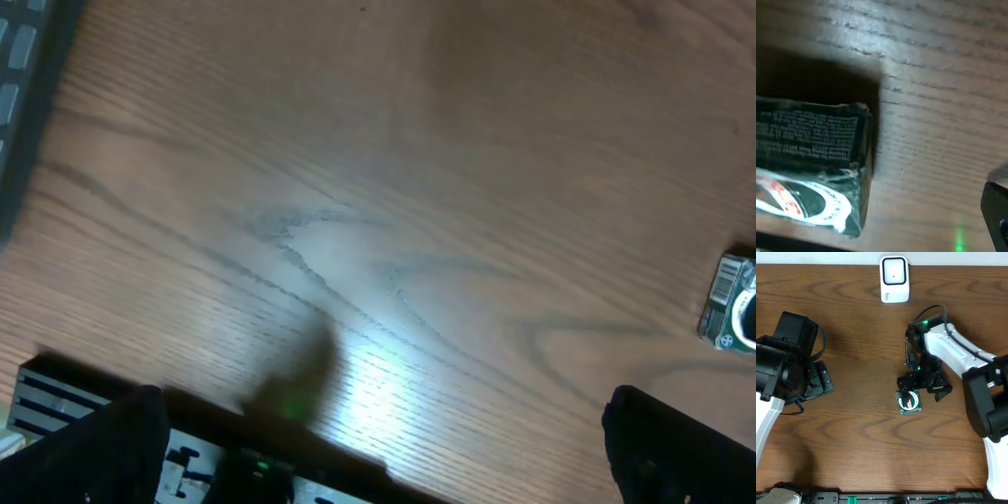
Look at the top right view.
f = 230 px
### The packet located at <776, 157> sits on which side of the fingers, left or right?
Left

